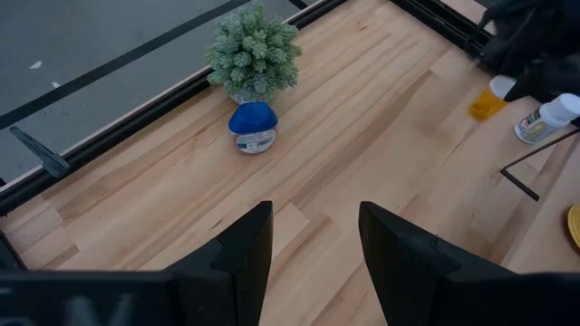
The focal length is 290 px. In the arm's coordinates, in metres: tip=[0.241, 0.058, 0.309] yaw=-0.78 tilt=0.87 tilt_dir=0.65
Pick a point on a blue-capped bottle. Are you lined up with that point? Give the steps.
Blue-capped bottle: at (252, 129)
Where the gripper would land, going straight down: (261, 298)
Gap right in the picture ≈ -0.029 m
Gap up in the picture ≈ 0.209 m
Picture right, in the arm's axes = (cos(yaw), sin(yaw)) = (cos(-0.78), sin(-0.78)) = (0.711, -0.703)
Picture up, in the arm's axes = (-sin(yaw), cos(yaw)) = (0.703, 0.711)
Move = gap right * picture right + gap up * picture up = -0.029 * (0.711, -0.703) + 0.209 * (0.703, 0.711) = (0.126, 0.169) m
Goal = tip + move = (0.241, 0.058) + (0.126, 0.169) = (0.367, 0.227) m
Length of the move = sqrt(0.126^2 + 0.169^2) = 0.211 m
Lined up (within 0.02 m)? 0.211 >= 0.02, so no
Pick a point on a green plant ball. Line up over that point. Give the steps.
Green plant ball: at (252, 52)
Where the gripper would land, going straight down: (261, 298)
Gap right in the picture ≈ -0.038 m
Gap up in the picture ≈ 0.300 m
Picture right, in the arm's axes = (cos(yaw), sin(yaw)) = (cos(-0.78), sin(-0.78)) = (0.711, -0.703)
Picture up, in the arm's axes = (-sin(yaw), cos(yaw)) = (0.703, 0.711)
Move = gap right * picture right + gap up * picture up = -0.038 * (0.711, -0.703) + 0.300 * (0.703, 0.711) = (0.184, 0.240) m
Goal = tip + move = (0.241, 0.058) + (0.184, 0.240) = (0.425, 0.298) m
Length of the move = sqrt(0.184^2 + 0.240^2) = 0.302 m
Already lined up (within 0.02 m)? 0.302 >= 0.02, so no
